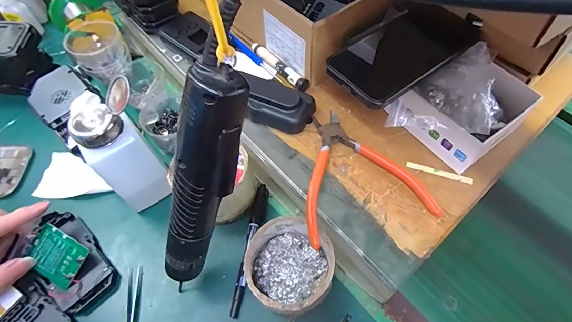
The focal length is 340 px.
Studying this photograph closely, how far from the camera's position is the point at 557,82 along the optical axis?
0.388 metres

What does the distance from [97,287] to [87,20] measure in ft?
1.087

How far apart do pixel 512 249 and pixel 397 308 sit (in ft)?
0.596

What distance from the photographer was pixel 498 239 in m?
0.402

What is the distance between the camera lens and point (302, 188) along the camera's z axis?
33.8 centimetres

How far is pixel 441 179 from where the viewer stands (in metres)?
0.331

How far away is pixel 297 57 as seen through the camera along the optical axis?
0.386 meters

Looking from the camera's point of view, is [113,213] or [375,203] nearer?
[375,203]

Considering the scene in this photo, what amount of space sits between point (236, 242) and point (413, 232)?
185 mm

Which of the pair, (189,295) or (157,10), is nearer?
(189,295)

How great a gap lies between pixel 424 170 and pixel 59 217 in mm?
395

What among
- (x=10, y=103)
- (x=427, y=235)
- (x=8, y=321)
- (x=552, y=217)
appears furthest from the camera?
(x=10, y=103)

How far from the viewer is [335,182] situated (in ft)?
1.104

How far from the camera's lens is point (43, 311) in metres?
0.340

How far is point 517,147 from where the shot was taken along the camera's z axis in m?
0.344

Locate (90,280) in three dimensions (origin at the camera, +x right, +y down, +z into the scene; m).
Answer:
(-0.189, 0.116, 0.344)

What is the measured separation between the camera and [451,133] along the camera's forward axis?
0.322 meters

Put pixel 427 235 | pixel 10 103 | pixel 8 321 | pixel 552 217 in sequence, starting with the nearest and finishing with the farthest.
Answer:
pixel 427 235 < pixel 8 321 < pixel 552 217 < pixel 10 103

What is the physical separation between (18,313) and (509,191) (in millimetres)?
549

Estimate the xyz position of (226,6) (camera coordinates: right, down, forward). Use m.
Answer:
(-0.031, -0.082, 0.178)

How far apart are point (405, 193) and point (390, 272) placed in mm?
79

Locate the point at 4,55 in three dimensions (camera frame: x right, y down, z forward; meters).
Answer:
(-0.328, -0.124, 0.413)

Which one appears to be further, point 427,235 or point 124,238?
point 124,238
